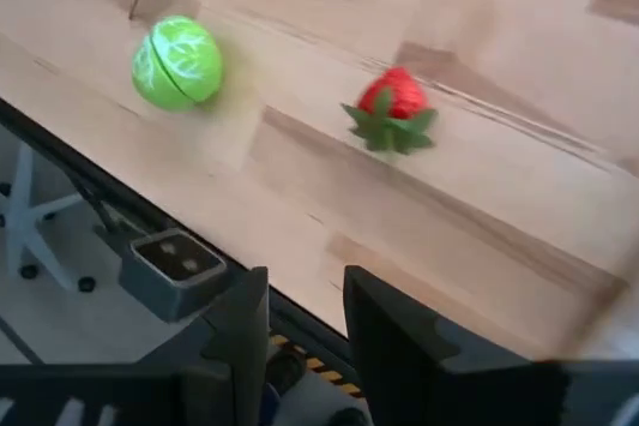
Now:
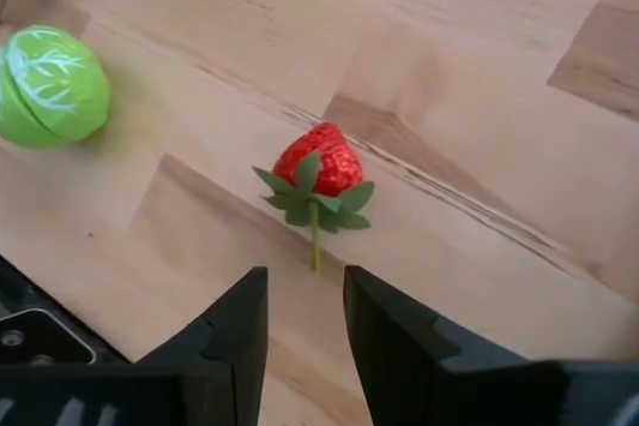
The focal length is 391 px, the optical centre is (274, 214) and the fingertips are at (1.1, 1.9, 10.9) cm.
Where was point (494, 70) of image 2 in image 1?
[539, 6]
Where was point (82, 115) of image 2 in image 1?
[206, 81]
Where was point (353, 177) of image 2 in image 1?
[419, 105]
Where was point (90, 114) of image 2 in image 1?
[211, 79]
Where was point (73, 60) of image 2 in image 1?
[199, 39]
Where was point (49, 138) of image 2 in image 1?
[184, 100]
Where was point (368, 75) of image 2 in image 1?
[430, 24]
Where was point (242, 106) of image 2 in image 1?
[327, 61]
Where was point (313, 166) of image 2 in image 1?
[387, 98]
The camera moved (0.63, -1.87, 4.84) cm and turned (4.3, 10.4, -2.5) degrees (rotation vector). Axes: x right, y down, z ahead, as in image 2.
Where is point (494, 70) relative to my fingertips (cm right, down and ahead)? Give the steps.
Same point in image 1: (539, 6)
Lens distortion: small
Corrected for the turn = (539, 6) rotated by (-4.3, -10.4, 2.5) degrees = (446, 69)
Parallax in x = 446 - 494 = -48 px
Pixels from centre = 446 - 274 = 172 px
Depth = (focal length * move right - pixels from centre * move ahead) / parallax = (391 * 0.63 - 172 * 4.84) / (-48) = (246.33 - 832.48) / (-48) = -586.15 / (-48) = 12.2 cm
Right of the camera ~ 7.0 cm
Down from the camera ~ -4.6 cm
From the fingertips = (right, down, depth) - fingertips = (7.0, -4.6, 12.2) - (1.1, 1.9, 10.9) = (5.9, -6.5, 1.3) cm
Between the fingers? no
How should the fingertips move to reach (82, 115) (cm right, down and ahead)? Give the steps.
Same point in image 1: (206, 81)
Lens distortion: small
Corrected for the turn = (206, 81) rotated by (-4.3, -10.4, 2.5) degrees = (138, 103)
Parallax in x = 138 - 82 = 56 px
Pixels from centre = 138 - 274 = -136 px
Depth = (focal length * move right - pixels from centre * move ahead) / parallax = (391 * 0.63 - (-136) * 4.84) / 56 = (246.33 - (-658.24)) / 56 = 904.57 / 56 = 16.2 cm
Right of the camera = (x - centre x) * depth / focal length = (82 - 274) * 16.2 / 391 = -8.0 cm
Down from the camera = (y - centre y) * depth / focal length = (115 - 214) * 16.2 / 391 = -4.1 cm
From the fingertips = (right, down, depth) - fingertips = (-8.0, -4.1, 16.2) - (1.1, 1.9, 10.9) = (-9.1, -6.0, 5.3) cm
Between the fingers? no
